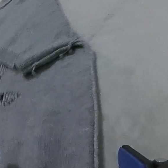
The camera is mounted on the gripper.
(1) What depth does the camera see point (12, 1) at?
Solution: Depth: 37.0 cm.
(2) What is the depth value of point (126, 156)?
Solution: Somewhere near 11.5 cm.
(3) Give me the depth of point (92, 151).
Solution: Approximately 15.1 cm.
(4) What's the range from the camera to point (43, 156)?
Solution: Somewhere near 15.5 cm.
(5) Estimate the distance that separates point (12, 1) and point (126, 156).
Solution: The distance is about 35.5 cm.
(6) Say which is more distant from the camera: point (55, 36) or point (149, 141).
Solution: That's point (55, 36).
